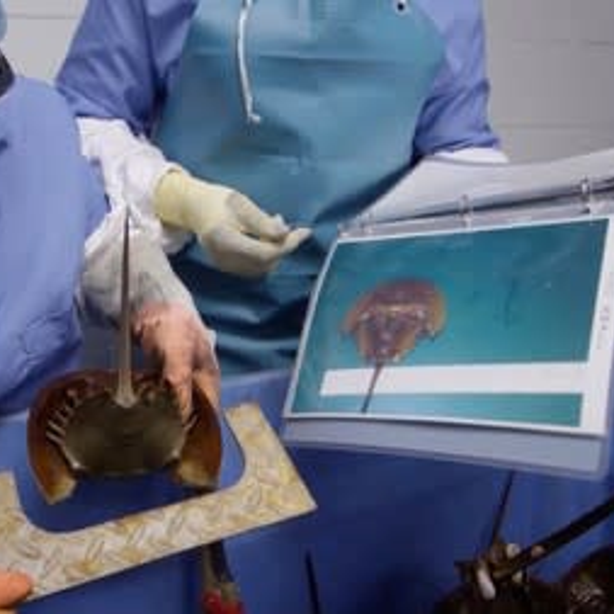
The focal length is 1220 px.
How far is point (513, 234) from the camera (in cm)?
120.2
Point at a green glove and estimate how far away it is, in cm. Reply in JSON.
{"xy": [226, 224], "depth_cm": 133.4}
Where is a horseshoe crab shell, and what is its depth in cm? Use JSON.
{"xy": [120, 433], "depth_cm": 113.7}
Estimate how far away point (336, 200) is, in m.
1.472
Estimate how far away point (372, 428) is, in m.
1.120
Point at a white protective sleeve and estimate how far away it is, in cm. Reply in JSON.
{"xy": [129, 175], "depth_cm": 138.6}
